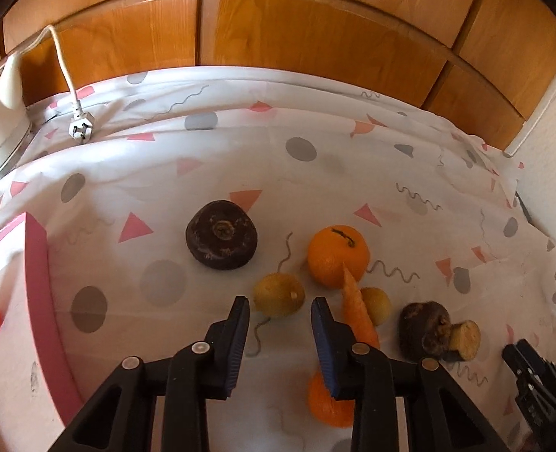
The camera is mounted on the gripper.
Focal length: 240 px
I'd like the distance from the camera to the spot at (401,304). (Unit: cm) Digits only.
14.8
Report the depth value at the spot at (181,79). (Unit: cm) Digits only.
24.3
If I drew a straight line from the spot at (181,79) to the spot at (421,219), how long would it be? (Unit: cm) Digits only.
32.7
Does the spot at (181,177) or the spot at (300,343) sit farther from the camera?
spot at (181,177)
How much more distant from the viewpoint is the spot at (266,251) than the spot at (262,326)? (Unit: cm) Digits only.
2.8
